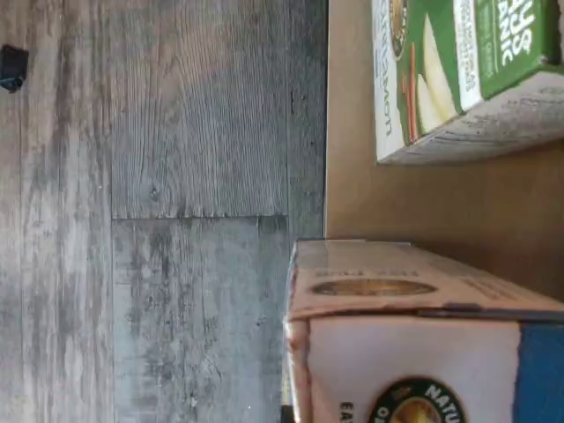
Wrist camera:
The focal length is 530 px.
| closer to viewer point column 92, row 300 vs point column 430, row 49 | point column 430, row 49 |
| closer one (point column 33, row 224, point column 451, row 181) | point column 451, row 181 |
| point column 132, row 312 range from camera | 40 centimeters |
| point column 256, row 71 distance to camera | 40 centimeters |
